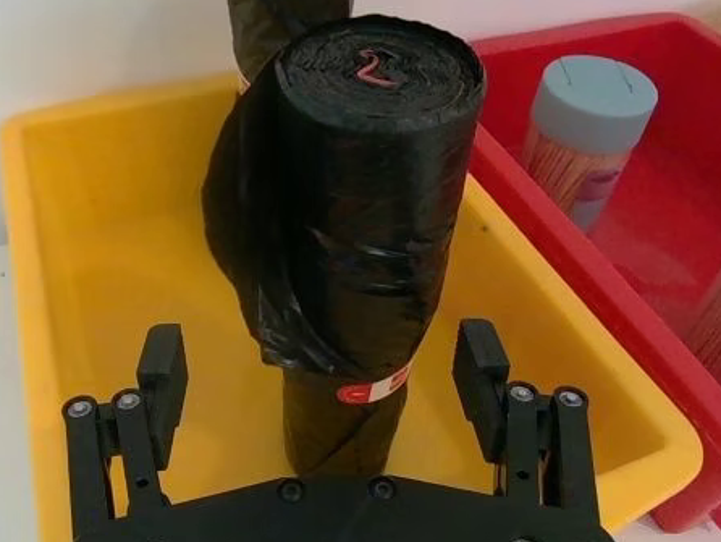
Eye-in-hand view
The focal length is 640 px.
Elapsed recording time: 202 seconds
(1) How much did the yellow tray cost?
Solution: Can't tell from the photo.
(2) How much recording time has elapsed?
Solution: The elapsed recording time is 202 seconds.
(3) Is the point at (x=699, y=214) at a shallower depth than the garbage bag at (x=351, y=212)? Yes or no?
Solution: No.
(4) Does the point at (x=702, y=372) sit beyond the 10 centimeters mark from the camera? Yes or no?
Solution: Yes.
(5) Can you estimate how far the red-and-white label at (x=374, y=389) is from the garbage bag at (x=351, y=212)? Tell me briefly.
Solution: Estimated: 6.5 centimeters.
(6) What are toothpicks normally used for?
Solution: Cleaning between teeth.
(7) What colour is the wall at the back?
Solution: Whitish.
